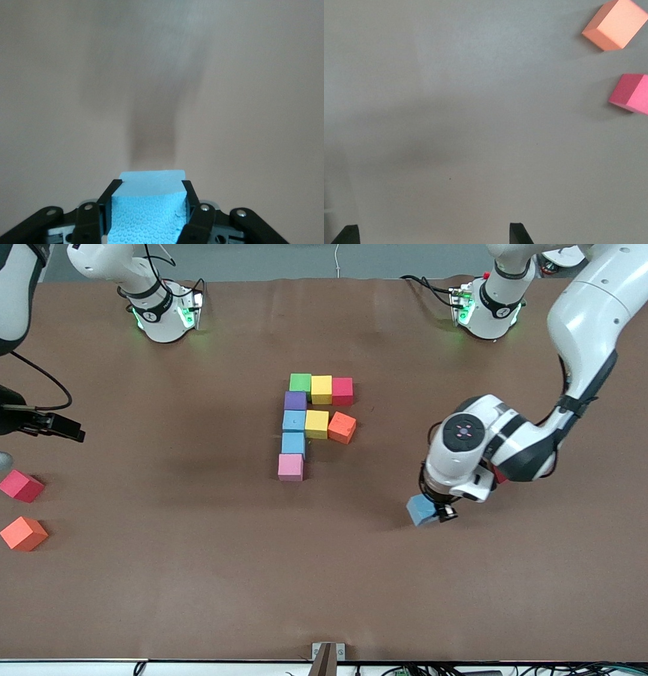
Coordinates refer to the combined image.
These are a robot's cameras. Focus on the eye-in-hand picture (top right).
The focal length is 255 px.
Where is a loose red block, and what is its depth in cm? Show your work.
Position in the image: (635, 94)
Edges: (633, 111), (642, 74)
Apparent size = √((642 - 633)² + (111 - 74)²) = 38 px
Real size ≈ 6.6 cm
Depth = focal length × real size / apparent size = 255 × 6.6 / 38 = 44.3 cm
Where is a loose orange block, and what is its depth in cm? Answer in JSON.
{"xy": [615, 22], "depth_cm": 42.1}
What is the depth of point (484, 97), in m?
0.52
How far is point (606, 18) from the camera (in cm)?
42.1
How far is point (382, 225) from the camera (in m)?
0.60
